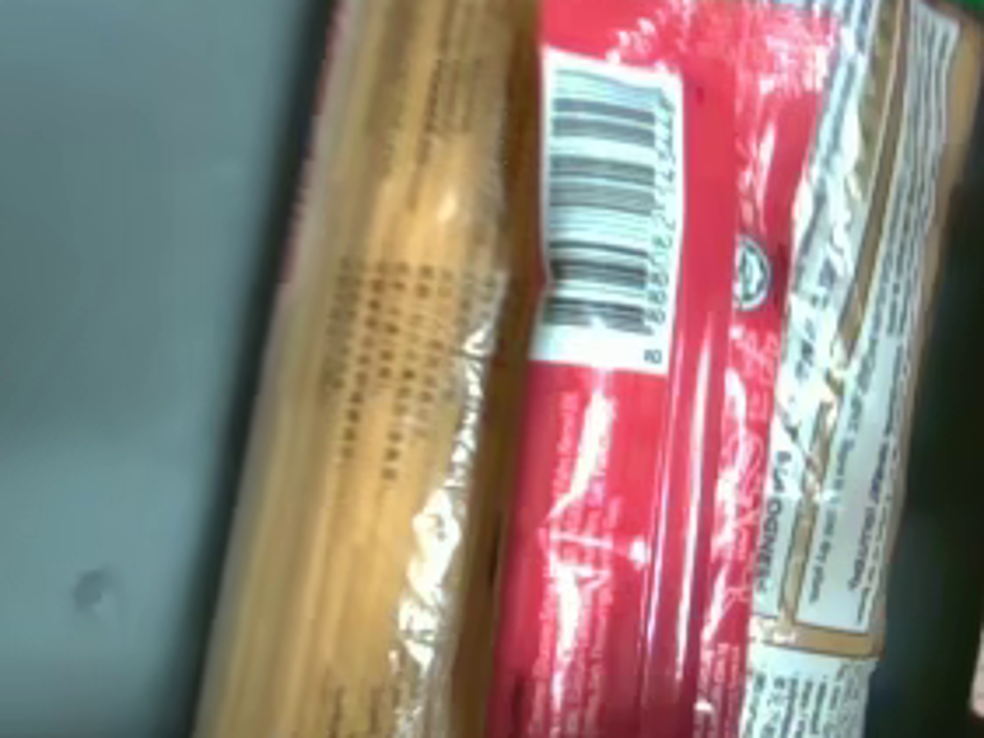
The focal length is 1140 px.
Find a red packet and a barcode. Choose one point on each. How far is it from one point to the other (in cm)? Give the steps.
Red packet: pixel (681, 75), depth ≈ 11.9 cm
Barcode: pixel (611, 103), depth ≈ 11.7 cm
Offset across the image ≈ 0.8 cm
Depth offset = 11.9 − 11.7 = 0.2 cm
Straight-line distance = √(offset across the image² + depth offset²) = √(0.8² + 0.2²) = 0.8 cm
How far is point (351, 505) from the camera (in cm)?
12.9
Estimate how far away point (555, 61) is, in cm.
11.7
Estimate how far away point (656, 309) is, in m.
0.117
